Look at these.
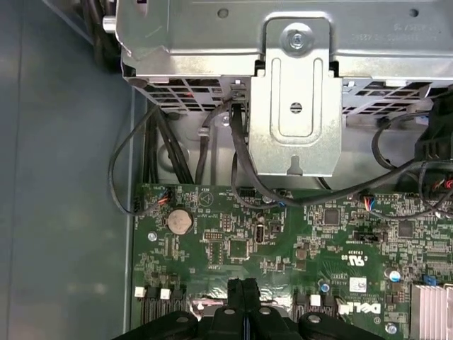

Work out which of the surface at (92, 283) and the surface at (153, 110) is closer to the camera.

the surface at (92, 283)

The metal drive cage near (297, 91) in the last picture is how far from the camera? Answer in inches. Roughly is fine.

6 inches

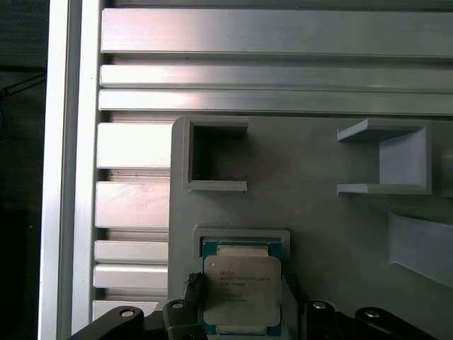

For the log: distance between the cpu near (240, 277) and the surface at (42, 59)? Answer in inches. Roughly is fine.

50 inches

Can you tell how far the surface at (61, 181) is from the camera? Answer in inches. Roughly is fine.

7 inches

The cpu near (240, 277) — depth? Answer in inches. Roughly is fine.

6 inches

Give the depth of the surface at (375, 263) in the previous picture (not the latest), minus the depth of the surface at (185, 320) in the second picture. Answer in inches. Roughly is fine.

5 inches

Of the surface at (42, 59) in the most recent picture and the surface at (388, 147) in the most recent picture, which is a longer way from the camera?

the surface at (42, 59) in the most recent picture

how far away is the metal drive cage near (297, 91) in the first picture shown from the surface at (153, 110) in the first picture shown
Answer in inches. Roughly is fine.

5 inches

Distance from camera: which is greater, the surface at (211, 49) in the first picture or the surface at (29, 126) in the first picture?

the surface at (211, 49) in the first picture

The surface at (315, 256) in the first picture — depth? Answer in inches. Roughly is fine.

9 inches

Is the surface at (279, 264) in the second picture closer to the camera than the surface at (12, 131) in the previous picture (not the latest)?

no

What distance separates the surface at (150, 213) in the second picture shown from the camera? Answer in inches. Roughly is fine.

7 inches

